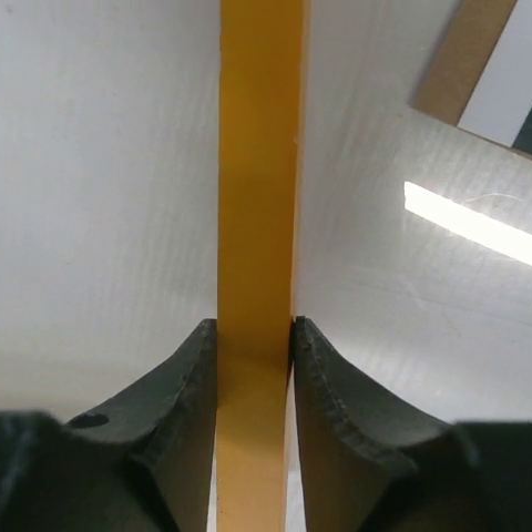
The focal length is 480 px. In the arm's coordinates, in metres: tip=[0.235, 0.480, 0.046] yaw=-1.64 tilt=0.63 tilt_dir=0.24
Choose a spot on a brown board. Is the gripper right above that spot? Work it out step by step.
Brown board: at (467, 61)
Going straight down, the gripper lands at: (258, 327)
Offset right in the picture: about 0.057 m
Offset up in the picture: about 0.079 m
Picture right, in the arm's axes = (cos(yaw), sin(yaw)) = (cos(-1.64), sin(-1.64)) = (-0.069, -0.998)
Picture up, in the arm's axes = (-sin(yaw), cos(yaw)) = (0.998, -0.069)
Move = offset right * picture right + offset up * picture up = 0.057 * (-0.069, -0.998) + 0.079 * (0.998, -0.069) = (0.075, -0.062) m
Goal = tip + move = (0.235, 0.480) + (0.075, -0.062) = (0.310, 0.418) m
Length of the move = sqrt(0.075^2 + (-0.062)^2) = 0.097 m
Lined up (within 0.02 m)? 0.097 >= 0.02, so no
